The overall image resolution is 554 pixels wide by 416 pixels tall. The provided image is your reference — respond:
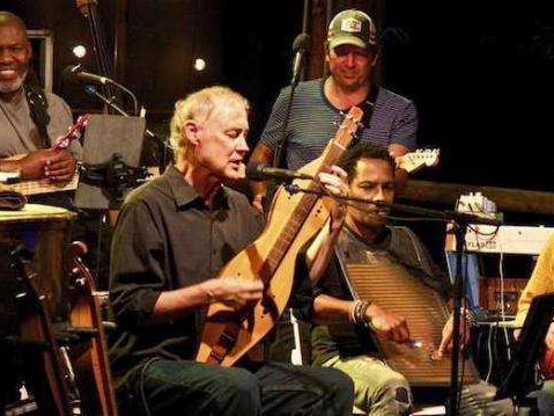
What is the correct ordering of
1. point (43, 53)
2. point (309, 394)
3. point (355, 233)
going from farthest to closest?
point (43, 53) → point (355, 233) → point (309, 394)

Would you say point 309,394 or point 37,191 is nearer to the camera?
point 309,394

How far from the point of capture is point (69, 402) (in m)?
9.50

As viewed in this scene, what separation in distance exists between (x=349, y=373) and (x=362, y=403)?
167mm

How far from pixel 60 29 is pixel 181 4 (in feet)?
6.67

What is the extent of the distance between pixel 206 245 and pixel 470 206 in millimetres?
3141

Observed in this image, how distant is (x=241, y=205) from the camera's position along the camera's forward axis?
10.3 meters

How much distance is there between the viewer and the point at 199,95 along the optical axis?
10.1 meters

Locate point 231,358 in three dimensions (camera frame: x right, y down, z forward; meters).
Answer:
(-0.16, 0.55, 9.74)

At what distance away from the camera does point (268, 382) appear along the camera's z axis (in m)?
9.81

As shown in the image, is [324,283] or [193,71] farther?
[193,71]

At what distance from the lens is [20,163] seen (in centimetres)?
1313

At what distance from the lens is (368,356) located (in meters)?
11.1

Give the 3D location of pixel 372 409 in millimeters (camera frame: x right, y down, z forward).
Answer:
(385, 807, 10703)

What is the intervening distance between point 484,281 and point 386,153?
1.30 m

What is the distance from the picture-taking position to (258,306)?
386 inches

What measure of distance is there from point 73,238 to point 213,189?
12.6ft

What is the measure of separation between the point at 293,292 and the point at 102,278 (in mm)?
4153

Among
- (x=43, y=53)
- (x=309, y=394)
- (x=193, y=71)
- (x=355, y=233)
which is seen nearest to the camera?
(x=309, y=394)

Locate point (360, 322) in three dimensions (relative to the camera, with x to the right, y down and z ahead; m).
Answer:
(0.34, 0.46, 10.82)

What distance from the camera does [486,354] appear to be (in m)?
12.6

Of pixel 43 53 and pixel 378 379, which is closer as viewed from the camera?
pixel 378 379

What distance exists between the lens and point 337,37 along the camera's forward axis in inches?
529
